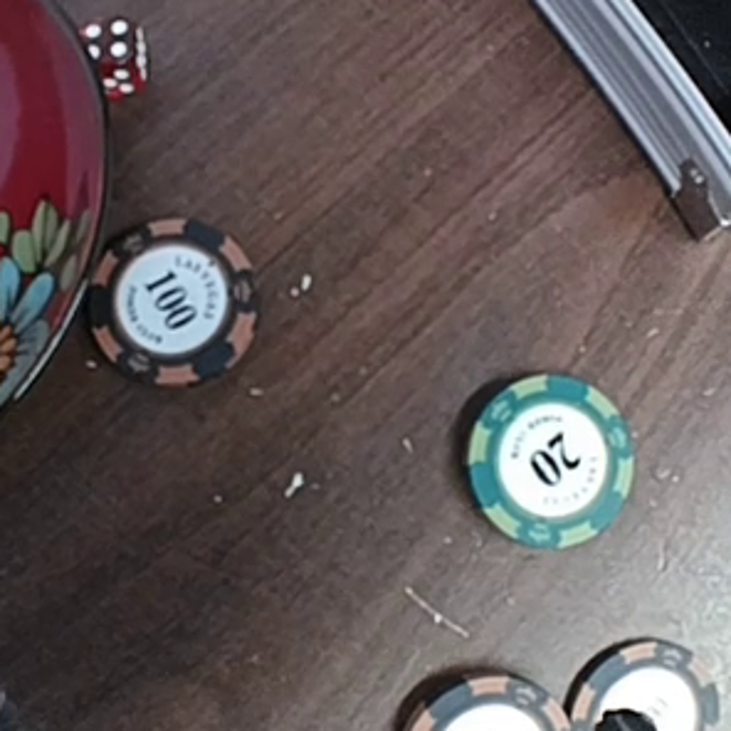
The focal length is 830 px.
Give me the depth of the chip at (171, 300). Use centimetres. 19.2 centimetres
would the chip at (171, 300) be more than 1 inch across yes
